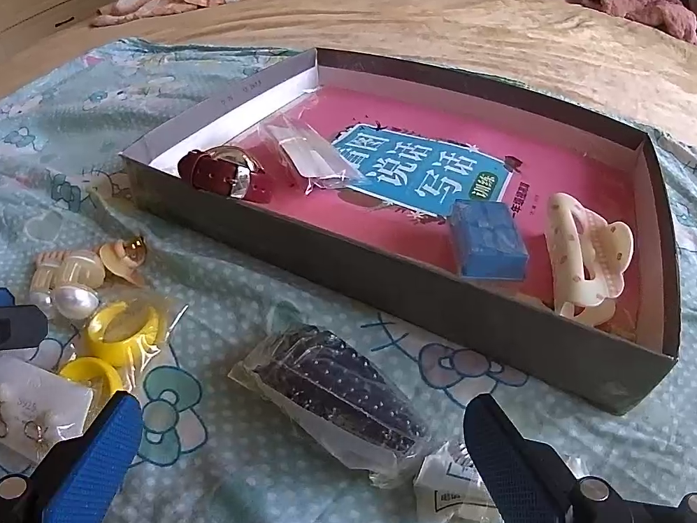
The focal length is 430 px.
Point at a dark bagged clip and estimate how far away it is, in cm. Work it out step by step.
Position in the image: (342, 391)
Endpoints: (311, 437), (369, 361)
Apparent size = √((369 − 311)² + (437 − 361)²) = 96 px
Actual size ≈ 3.3 cm
Distance from the camera = focal length × actual size / apparent size = 430 × 3.3 / 96 = 14.8 cm
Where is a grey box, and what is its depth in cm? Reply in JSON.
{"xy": [419, 300], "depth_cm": 16.7}
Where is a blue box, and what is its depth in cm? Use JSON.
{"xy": [489, 240], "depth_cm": 17.7}
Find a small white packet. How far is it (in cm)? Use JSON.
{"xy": [454, 496], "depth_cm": 12.4}
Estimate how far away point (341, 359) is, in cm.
15.0
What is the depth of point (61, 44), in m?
0.803
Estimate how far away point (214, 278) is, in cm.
19.8
